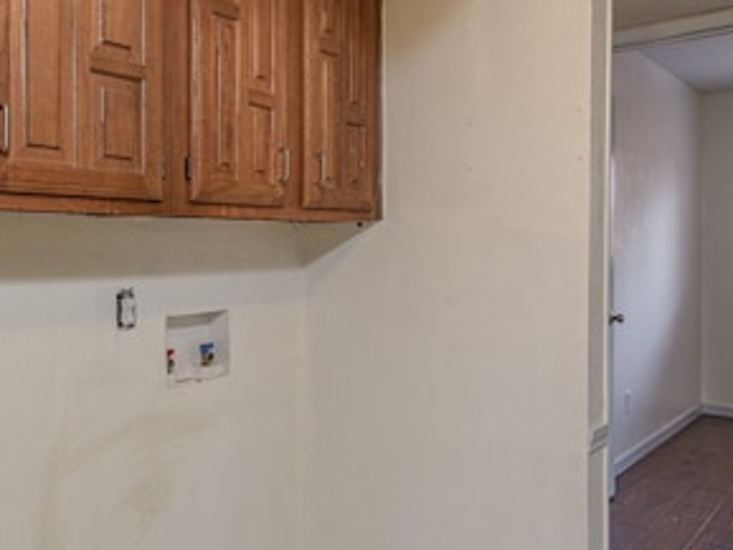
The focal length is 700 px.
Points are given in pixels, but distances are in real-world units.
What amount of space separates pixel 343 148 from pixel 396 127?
22cm

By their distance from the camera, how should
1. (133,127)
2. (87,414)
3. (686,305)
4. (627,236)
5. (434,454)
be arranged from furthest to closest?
1. (686,305)
2. (627,236)
3. (434,454)
4. (87,414)
5. (133,127)

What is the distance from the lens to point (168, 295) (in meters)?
1.97

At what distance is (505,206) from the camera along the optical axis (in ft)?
6.48

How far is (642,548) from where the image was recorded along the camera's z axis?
3.20 metres

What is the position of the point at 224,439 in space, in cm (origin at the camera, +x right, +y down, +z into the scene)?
(-44, 51, 216)

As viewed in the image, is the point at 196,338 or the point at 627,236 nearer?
the point at 196,338

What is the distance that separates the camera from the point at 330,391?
238 centimetres

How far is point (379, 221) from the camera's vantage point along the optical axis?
7.35 feet

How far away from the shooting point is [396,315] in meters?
2.21

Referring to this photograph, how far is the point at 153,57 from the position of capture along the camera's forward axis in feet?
4.96

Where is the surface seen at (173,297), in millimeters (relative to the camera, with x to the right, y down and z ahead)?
(-558, 64, 1987)

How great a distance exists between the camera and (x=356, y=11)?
2.11 metres

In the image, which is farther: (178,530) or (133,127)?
(178,530)

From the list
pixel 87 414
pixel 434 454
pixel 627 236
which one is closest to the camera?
pixel 87 414

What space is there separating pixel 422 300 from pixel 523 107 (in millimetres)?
639

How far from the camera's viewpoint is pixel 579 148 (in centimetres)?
184

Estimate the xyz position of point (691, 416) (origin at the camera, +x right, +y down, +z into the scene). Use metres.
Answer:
(2.35, 1.03, 5.28)

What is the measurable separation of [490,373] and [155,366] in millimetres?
949

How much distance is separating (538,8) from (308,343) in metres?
1.28

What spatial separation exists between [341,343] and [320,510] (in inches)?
23.2

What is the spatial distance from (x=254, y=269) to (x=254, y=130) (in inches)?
22.8

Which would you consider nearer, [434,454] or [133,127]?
[133,127]
